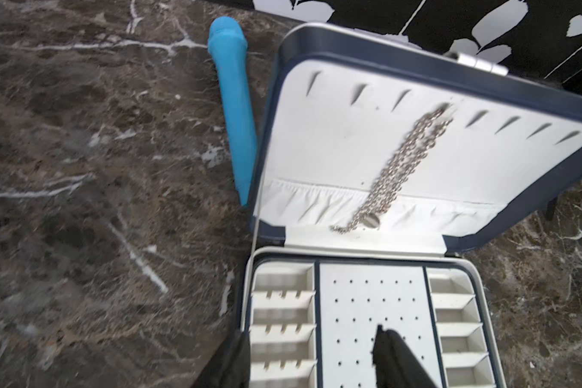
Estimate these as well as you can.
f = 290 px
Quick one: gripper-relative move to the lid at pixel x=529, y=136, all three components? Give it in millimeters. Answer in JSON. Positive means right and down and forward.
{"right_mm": 152, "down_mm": -22, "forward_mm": 130}

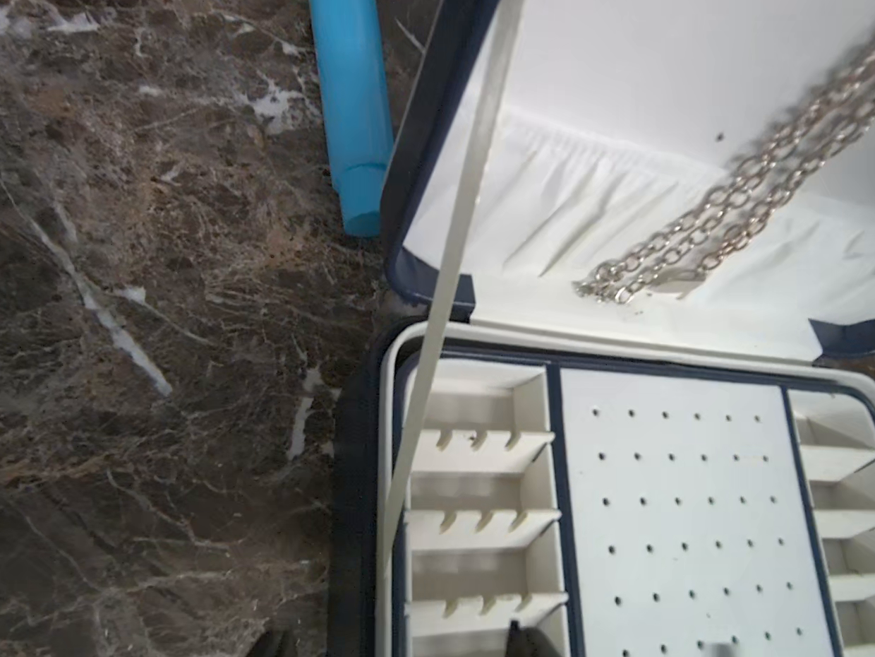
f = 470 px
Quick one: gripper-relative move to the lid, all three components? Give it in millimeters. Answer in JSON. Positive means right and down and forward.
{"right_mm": 65, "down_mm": -101, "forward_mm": 77}

